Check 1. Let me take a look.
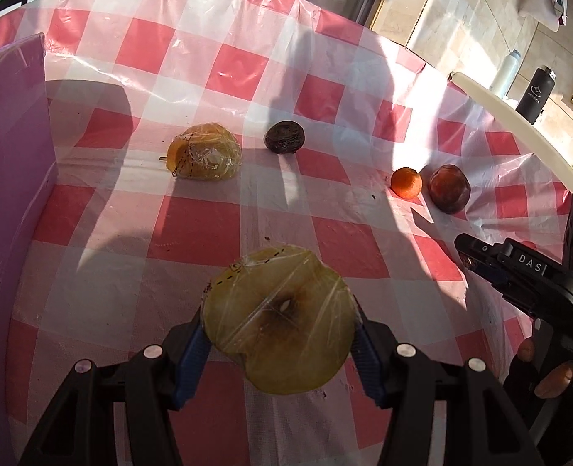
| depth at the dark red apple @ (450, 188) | 27.6 cm |
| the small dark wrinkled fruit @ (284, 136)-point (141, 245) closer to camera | point (141, 245) |
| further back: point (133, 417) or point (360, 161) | point (360, 161) |
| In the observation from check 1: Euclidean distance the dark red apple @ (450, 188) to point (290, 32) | 26.5 cm |
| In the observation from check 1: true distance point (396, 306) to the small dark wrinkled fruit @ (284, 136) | 18.0 cm |
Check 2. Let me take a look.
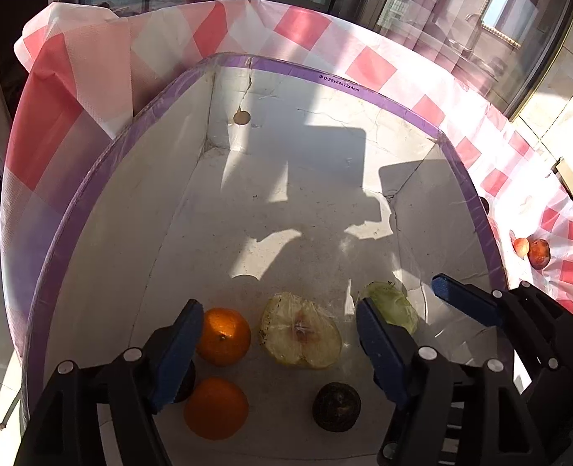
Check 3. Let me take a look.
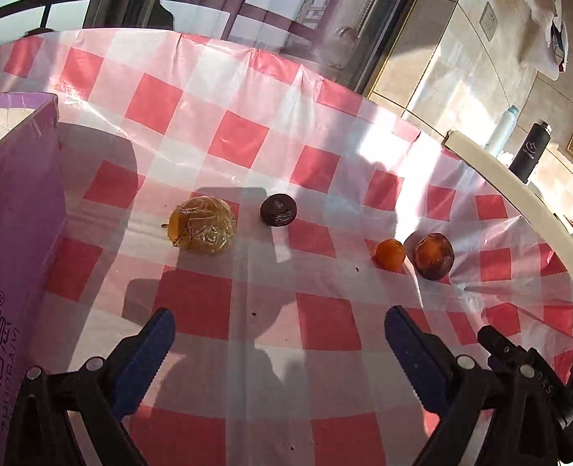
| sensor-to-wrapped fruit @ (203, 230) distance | 20.0 cm |
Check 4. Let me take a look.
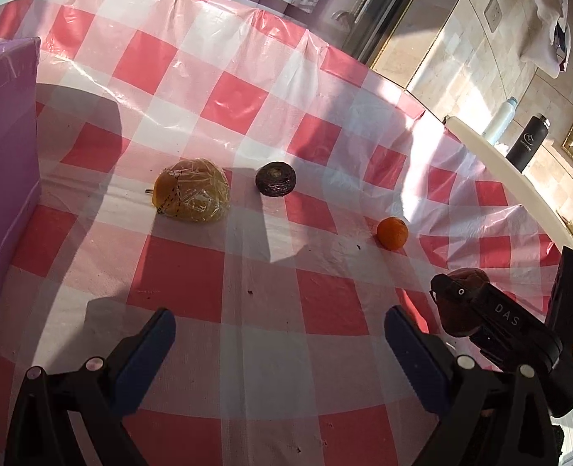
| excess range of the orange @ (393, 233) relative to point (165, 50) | 8.9 cm |
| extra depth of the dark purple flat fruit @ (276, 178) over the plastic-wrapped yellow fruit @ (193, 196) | 7.0 cm |
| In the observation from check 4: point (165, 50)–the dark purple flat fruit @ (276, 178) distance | 17.4 cm |
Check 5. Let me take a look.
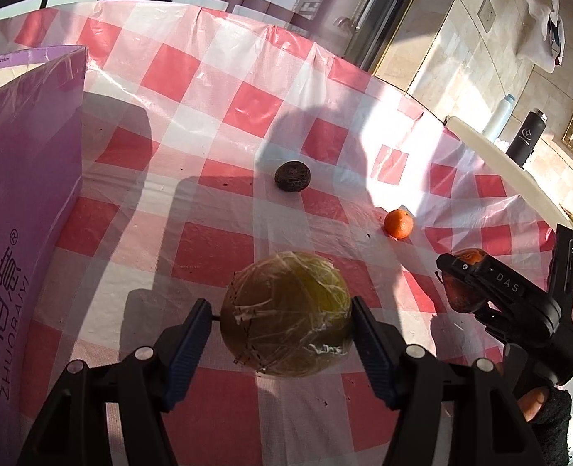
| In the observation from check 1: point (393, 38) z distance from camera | 36.8 cm |
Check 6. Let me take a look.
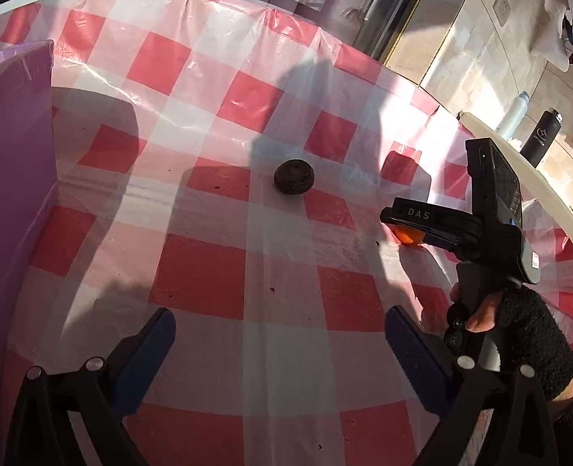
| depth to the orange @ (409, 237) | 26.7 cm |
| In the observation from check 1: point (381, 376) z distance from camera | 6.7 cm |
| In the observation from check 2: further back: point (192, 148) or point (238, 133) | point (238, 133) |
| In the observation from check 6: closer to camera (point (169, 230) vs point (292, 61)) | point (169, 230) |
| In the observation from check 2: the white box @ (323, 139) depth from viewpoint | 26.1 cm |
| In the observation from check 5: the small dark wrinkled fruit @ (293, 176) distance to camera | 26.9 cm |
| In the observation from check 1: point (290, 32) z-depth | 21.4 cm |
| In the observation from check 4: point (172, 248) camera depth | 15.8 cm |
